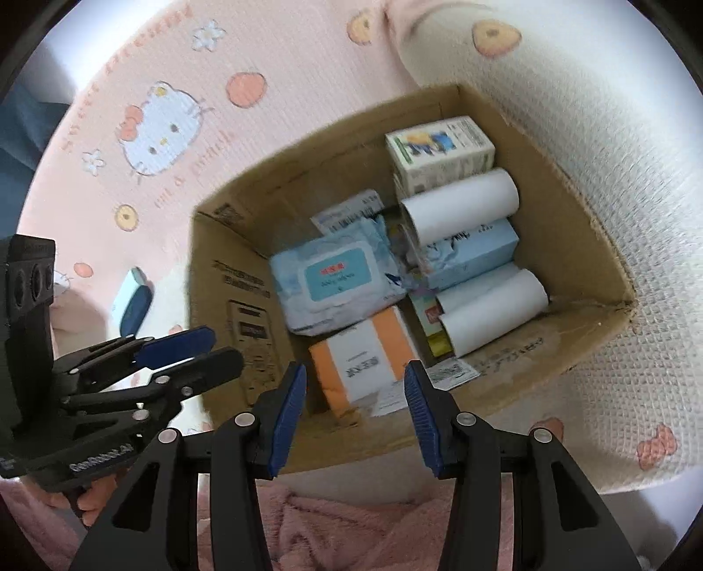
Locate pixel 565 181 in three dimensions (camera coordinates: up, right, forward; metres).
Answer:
(0.081, 0.150, 0.135)

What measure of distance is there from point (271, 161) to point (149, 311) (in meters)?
0.519

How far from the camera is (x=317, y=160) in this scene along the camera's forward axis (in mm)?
232

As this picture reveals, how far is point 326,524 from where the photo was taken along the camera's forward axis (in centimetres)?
24.8

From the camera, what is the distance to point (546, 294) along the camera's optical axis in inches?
7.97

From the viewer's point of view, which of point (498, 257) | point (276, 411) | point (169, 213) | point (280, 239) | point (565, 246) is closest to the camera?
point (276, 411)

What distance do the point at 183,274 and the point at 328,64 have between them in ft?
1.594

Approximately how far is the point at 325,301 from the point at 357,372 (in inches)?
3.66

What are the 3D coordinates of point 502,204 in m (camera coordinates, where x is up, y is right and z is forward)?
(0.081, 0.132, 0.204)

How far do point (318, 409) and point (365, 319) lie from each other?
0.378 ft

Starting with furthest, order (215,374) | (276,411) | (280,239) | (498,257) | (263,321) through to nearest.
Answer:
(280,239)
(263,321)
(498,257)
(215,374)
(276,411)

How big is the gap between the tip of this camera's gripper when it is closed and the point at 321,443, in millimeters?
83

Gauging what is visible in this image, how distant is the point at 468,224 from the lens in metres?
0.216

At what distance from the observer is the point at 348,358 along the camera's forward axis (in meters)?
0.283

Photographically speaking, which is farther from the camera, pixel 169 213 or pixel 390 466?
pixel 169 213

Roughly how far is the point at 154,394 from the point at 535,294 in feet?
0.923

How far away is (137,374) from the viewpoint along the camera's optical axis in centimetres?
47.1

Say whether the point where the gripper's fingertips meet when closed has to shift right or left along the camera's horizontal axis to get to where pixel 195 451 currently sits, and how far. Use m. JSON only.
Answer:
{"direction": "left", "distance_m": 0.051}

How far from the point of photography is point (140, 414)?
0.074 m

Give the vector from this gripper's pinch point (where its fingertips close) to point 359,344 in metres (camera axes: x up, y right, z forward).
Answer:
(-0.015, 0.005, 0.155)

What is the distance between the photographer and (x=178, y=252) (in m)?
0.492

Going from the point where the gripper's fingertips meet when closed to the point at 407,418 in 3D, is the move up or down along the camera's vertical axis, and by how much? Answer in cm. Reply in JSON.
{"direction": "down", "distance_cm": 4.1}

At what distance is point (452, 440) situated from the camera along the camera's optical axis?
7.0 cm

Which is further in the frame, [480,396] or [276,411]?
[480,396]

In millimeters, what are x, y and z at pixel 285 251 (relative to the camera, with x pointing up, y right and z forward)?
(56, -87, 334)

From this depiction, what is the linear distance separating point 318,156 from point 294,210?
0.069 m

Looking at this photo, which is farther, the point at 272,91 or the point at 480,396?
the point at 272,91
